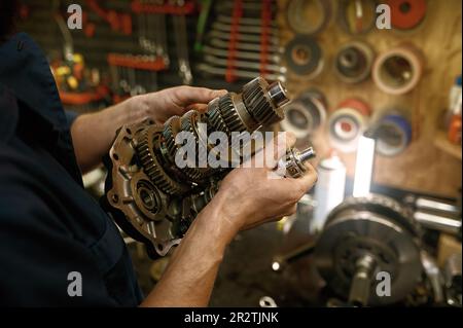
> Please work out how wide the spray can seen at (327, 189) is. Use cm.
7.3 centimetres.
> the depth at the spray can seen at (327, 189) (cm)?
133.2 centimetres.
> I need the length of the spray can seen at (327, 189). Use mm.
200 millimetres.
